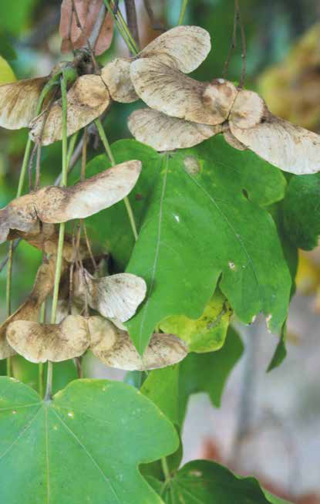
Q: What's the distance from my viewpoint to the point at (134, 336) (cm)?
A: 23.4
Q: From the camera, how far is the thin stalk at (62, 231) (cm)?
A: 24.1
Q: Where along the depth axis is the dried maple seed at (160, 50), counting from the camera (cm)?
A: 24.7
